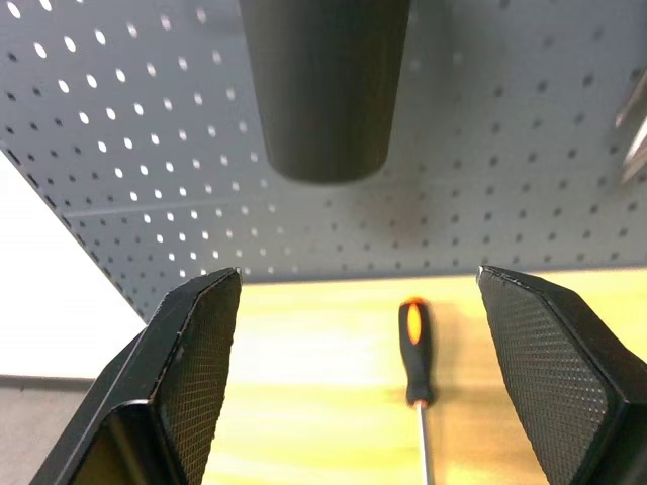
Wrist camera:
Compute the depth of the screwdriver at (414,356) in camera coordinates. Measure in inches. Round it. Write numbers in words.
eleven inches
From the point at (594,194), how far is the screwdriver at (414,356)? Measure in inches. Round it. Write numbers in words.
seven inches
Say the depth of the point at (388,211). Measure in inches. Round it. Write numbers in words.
thirteen inches
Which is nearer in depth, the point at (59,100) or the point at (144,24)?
the point at (144,24)
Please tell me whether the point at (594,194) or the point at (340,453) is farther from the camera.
the point at (594,194)
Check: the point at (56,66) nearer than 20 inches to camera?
yes
